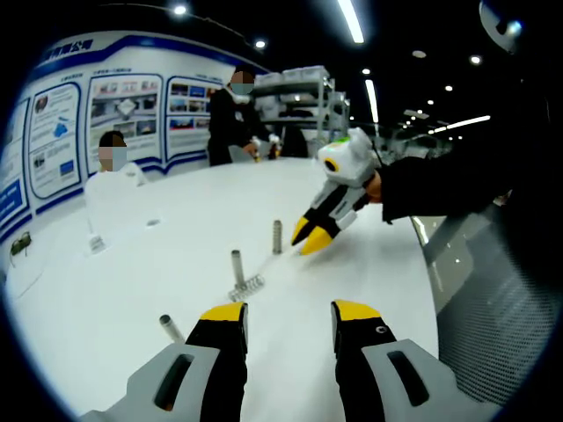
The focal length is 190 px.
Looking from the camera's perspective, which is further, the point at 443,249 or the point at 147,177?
the point at 147,177

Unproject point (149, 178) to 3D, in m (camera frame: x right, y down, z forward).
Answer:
(-1.578, -0.436, 1.718)

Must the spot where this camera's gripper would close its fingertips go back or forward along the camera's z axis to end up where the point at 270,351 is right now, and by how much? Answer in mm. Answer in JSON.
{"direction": "forward", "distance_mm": 33}

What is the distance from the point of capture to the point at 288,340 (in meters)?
0.16

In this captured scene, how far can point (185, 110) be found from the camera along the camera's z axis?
1834 mm

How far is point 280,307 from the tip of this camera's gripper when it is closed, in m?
0.10

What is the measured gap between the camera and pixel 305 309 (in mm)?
202

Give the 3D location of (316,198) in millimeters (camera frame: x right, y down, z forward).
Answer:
(51, -29, 313)

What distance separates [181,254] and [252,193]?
36.9cm

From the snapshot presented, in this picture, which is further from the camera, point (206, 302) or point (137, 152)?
point (137, 152)

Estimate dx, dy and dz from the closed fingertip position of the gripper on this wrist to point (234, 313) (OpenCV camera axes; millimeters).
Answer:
(-31, -6, -28)

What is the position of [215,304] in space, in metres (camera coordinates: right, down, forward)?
(-0.087, 0.109, 0.199)

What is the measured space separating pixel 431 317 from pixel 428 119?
570.6cm

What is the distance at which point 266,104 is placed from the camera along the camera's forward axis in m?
2.66

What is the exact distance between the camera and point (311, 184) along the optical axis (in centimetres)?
78.4

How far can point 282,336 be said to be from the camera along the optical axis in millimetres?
167

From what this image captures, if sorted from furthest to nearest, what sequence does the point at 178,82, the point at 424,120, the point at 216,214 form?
1. the point at 424,120
2. the point at 178,82
3. the point at 216,214

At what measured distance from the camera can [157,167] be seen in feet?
5.80

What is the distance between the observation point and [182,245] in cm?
31.2

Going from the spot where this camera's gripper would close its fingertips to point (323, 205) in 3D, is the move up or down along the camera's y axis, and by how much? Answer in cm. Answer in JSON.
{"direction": "up", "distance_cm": 7.5}

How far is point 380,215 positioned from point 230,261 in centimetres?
41.3

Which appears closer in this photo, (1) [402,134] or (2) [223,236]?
(2) [223,236]

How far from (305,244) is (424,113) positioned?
18.489ft

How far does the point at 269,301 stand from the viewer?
213 millimetres

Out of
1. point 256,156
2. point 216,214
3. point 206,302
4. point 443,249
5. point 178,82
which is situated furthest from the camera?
point 178,82

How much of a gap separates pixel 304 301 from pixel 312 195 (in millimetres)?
452
